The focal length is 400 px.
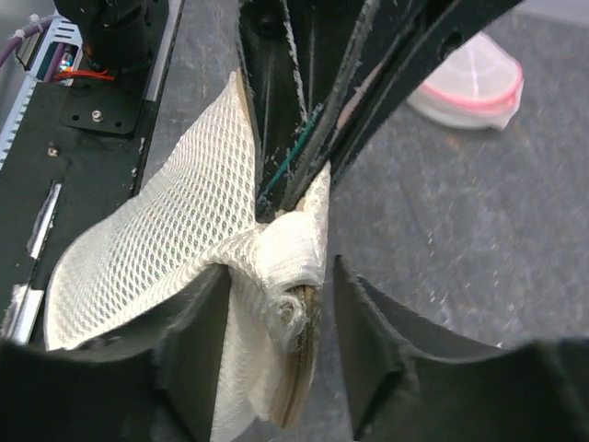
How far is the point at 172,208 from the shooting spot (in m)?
0.169

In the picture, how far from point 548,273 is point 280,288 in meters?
0.409

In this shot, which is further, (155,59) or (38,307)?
(155,59)

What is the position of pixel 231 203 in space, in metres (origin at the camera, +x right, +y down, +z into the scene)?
(-0.024, -0.006, 0.149)

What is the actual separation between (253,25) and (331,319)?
269 mm

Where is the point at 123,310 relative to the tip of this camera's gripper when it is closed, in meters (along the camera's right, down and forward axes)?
(-0.069, 0.021, 0.020)

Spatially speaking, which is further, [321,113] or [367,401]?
[321,113]

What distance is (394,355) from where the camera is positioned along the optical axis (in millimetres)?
68

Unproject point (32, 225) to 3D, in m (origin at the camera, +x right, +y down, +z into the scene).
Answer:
(-0.224, 0.004, 0.333)

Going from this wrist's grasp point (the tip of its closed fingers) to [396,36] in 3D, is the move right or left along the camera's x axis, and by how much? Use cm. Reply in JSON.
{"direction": "right", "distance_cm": 3.5}

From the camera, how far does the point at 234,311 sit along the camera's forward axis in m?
0.148

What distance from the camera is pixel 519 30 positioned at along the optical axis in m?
0.586

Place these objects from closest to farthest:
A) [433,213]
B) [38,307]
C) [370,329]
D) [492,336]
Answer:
[370,329]
[38,307]
[492,336]
[433,213]

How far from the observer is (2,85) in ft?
1.257

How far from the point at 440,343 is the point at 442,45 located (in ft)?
0.316

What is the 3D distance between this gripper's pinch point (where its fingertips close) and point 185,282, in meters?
0.037

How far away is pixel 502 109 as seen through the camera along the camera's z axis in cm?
46.8

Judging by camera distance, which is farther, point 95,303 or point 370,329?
point 95,303

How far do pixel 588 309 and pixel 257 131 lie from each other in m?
0.433

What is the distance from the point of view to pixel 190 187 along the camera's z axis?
0.166m

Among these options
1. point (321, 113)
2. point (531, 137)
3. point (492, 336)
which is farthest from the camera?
point (531, 137)

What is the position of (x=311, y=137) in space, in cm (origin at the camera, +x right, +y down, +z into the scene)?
(0.5, -2.6, 12.6)

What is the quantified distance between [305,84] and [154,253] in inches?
3.69

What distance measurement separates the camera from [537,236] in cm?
43.8

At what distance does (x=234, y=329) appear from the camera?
0.150m

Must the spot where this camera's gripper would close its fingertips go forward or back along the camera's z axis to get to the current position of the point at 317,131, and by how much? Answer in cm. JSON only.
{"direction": "back", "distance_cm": 2.6}

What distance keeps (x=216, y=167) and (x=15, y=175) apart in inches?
11.33
